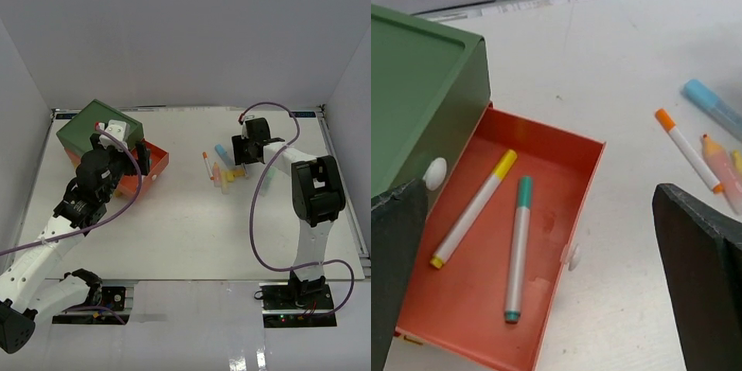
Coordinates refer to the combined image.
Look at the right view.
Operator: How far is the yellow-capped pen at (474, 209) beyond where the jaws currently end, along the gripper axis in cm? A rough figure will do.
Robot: 10 centimeters
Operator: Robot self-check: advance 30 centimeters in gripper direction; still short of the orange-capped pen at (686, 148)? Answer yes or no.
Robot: no
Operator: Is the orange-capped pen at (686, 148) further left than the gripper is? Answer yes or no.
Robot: no
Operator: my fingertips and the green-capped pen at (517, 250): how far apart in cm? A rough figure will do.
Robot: 21 centimeters
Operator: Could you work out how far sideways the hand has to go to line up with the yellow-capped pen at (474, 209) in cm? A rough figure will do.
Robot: left: 6 centimeters
